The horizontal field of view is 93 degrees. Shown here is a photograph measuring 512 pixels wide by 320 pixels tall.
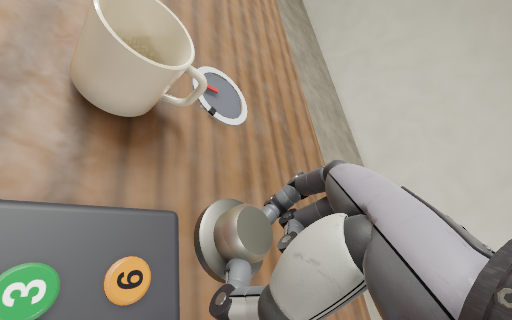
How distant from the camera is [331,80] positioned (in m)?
4.083

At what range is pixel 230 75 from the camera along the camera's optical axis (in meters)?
0.500

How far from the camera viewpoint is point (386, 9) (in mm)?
3689

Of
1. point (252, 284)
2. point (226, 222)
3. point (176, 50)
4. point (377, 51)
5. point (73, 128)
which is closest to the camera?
point (226, 222)

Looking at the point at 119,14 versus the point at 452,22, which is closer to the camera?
the point at 119,14

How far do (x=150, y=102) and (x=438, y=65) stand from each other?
3.825 metres

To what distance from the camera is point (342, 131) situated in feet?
11.115

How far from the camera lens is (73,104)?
0.851ft

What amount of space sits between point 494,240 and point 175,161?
3.301m

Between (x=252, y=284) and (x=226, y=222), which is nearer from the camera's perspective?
(x=226, y=222)

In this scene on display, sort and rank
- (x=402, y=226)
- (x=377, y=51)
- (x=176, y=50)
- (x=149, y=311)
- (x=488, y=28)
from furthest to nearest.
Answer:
(x=377, y=51)
(x=488, y=28)
(x=176, y=50)
(x=149, y=311)
(x=402, y=226)

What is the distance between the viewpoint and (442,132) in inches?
113.11

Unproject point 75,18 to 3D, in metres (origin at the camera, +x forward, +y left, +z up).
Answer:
(0.302, 0.224, 0.176)

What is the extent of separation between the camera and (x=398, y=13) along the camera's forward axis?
11.628ft

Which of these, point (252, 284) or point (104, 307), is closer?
point (104, 307)

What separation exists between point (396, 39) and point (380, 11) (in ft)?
2.062

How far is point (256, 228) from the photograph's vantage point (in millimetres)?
133

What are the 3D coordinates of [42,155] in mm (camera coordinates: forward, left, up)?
(222, 195, 4)

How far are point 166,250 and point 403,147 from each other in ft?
11.515

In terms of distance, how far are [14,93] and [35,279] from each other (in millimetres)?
169

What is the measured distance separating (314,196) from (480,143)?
10.134 feet

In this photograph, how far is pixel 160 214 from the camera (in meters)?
0.269

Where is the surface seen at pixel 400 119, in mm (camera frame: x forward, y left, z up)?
(3230, -1915, 537)
